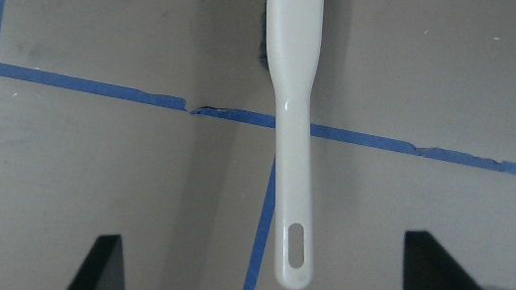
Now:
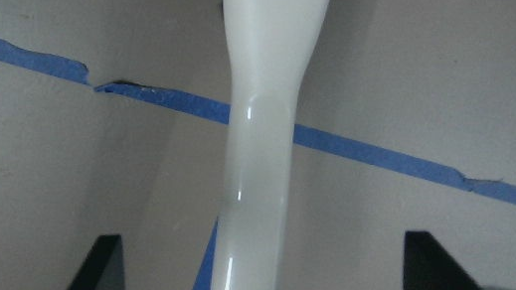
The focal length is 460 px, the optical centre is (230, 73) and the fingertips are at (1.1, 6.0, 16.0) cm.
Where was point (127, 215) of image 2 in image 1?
[212, 191]
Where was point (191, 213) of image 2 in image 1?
[251, 186]
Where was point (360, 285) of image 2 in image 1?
[360, 226]
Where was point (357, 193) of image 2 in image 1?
[351, 163]
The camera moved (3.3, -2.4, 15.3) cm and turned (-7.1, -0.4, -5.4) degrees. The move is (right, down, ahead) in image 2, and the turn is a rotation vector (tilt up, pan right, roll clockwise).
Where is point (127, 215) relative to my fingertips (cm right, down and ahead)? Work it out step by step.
In image 1: (212, 191)
Lens distortion: small
Without the rotation = (212, 191) rotated by (7.1, 0.4, 5.4) degrees = (207, 130)
Parallax in y = 130 − 215 = -85 px
Pixels from centre = 130 − 73 = 57 px
Depth = (focal length × move down − pixels from centre × move ahead) / parallax = (460 × (-2.4) − 57 × 15.3) / (-85) = (-1104 − 872.1) / (-85) = -1976.1 / (-85) = 23.2 cm
Right of the camera = (x − centre x) × depth / focal length = (127 − 230) × 23.2 / 460 = -5.2 cm
Down from the camera = (y − centre y) × depth / focal length = (215 − 73) × 23.2 / 460 = 7.2 cm
From the fingertips = (right, down, depth) − fingertips = (-5.2, 7.2, 23.2) − (1.1, 6.0, 16.0) = (-6.3, 1.2, 7.2) cm
Between the fingers? no
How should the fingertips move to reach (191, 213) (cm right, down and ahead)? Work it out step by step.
In image 1: (251, 186)
Lens distortion: small
Without the rotation = (251, 186) rotated by (7.1, 0.4, 5.4) degrees = (246, 129)
Parallax in y = 129 − 213 = -84 px
Pixels from centre = 129 − 73 = 56 px
Depth = (focal length × move down − pixels from centre × move ahead) / parallax = (460 × (-2.4) − 56 × 15.3) / (-84) = (-1104 − 856.8) / (-84) = -1960.8 / (-84) = 23.3 cm
Right of the camera = (x − centre x) × depth / focal length = (191 − 230) × 23.3 / 460 = -2.0 cm
Down from the camera = (y − centre y) × depth / focal length = (213 − 73) × 23.3 / 460 = 7.1 cm
From the fingertips = (right, down, depth) − fingertips = (-2.0, 7.1, 23.3) − (1.1, 6.0, 16.0) = (-3.1, 1.1, 7.3) cm
Between the fingers? no
